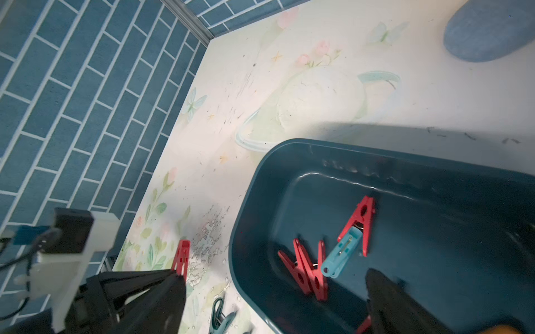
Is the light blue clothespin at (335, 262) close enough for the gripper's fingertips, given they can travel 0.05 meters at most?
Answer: nope
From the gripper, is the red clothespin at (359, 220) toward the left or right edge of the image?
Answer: right
